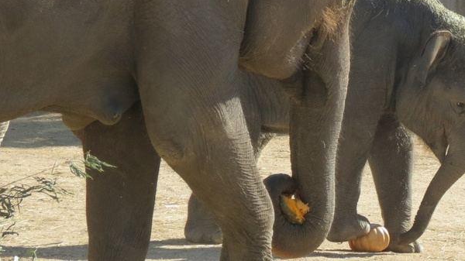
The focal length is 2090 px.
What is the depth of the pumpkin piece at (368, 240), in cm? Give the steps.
Opposite edges: (348, 241), (390, 241)
Physical span ≈ 24.4 cm
Apparent span = 390 - 348 = 42 px
Distance = focal length · physical span / apparent span = 2090 · 24.4 / 42 = 1214.2 cm
